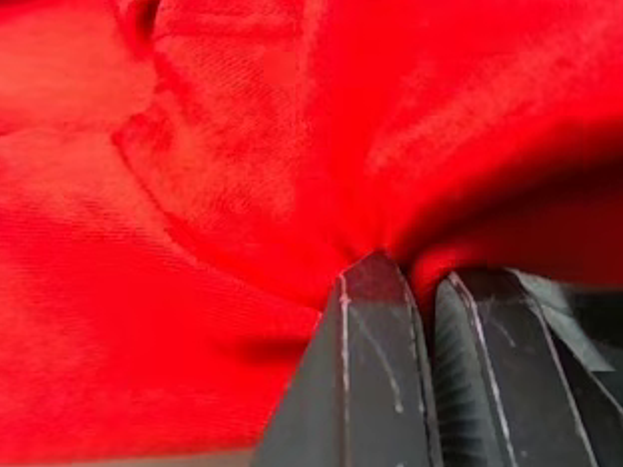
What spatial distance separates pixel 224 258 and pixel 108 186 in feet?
0.126

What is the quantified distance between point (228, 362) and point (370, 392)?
0.180 ft

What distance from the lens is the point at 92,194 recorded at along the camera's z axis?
14.6 centimetres

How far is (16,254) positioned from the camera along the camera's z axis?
0.150 meters

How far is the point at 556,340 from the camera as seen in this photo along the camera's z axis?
7.2 centimetres

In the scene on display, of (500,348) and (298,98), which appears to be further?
(298,98)

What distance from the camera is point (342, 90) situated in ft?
0.336

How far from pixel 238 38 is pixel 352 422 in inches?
4.15

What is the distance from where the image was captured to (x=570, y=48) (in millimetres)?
80

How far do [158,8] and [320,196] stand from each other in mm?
102

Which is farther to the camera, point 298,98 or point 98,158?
point 98,158

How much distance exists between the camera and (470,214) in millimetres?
83

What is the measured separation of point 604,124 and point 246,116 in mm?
69

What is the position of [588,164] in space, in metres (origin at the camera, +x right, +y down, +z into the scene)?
(0.027, -0.007, 0.077)

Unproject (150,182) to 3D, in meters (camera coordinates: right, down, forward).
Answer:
(-0.029, -0.009, 0.141)

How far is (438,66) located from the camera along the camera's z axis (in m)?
0.093

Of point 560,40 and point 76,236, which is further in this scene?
point 76,236

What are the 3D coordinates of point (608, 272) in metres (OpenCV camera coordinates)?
(0.034, 0.004, 0.089)

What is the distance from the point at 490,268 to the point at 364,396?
0.025 metres

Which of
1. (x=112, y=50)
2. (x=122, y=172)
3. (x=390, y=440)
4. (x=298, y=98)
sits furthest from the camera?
(x=112, y=50)

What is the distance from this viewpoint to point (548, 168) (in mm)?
78

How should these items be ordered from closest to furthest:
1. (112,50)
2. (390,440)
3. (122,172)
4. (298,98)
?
(390,440) < (298,98) < (122,172) < (112,50)

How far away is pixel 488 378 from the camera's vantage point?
0.068m
